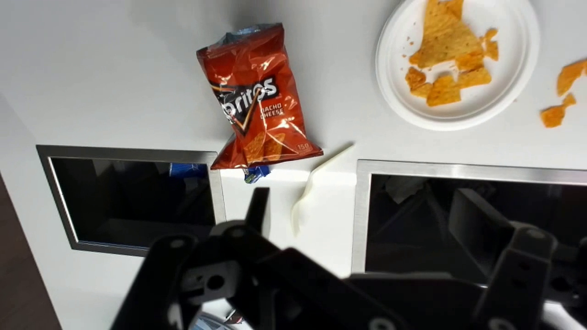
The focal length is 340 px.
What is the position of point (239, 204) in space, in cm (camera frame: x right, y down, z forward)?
(-7.9, 5.4, 47.2)

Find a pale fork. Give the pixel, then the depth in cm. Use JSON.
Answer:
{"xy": [304, 197], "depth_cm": 43.6}

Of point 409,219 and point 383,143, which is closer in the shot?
point 383,143

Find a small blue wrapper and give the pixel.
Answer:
(257, 173)

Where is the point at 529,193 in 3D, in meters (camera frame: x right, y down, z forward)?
(0.265, 0.031, 0.383)

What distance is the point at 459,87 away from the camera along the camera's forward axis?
0.35m

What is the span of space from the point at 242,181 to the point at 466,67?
0.30 m

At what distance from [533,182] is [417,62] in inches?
7.50

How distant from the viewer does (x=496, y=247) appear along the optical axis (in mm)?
124

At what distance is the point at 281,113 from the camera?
34.0 cm

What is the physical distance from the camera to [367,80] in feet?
1.22

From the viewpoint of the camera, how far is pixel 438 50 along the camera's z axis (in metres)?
0.34

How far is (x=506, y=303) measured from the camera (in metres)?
0.07

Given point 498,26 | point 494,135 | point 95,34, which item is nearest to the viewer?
point 498,26

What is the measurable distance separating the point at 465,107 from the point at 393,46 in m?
0.10

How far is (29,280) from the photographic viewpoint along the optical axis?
608mm

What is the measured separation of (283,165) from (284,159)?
6.8 cm

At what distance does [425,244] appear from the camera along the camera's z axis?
43.8cm

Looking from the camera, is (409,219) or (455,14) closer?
(455,14)
